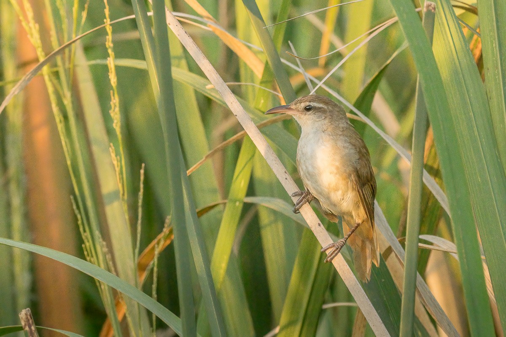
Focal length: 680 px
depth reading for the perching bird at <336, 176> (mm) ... 547
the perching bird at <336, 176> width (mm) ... 67
